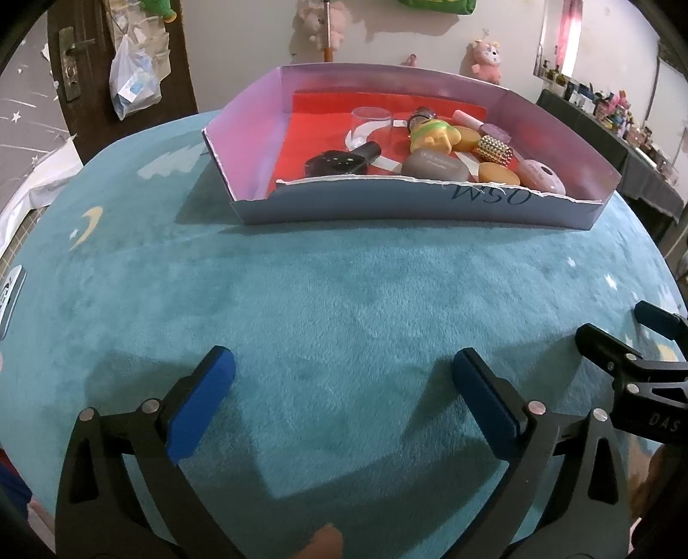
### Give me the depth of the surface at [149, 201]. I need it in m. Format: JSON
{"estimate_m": 0.189}

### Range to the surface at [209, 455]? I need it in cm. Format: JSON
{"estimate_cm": 8.3}

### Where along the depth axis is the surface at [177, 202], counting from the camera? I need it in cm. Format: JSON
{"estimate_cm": 18.3}

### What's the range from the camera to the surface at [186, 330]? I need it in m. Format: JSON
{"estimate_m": 0.118}

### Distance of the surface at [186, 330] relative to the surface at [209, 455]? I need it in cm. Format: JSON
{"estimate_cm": 6.5}

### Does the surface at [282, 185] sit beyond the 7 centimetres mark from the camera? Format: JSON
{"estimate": true}

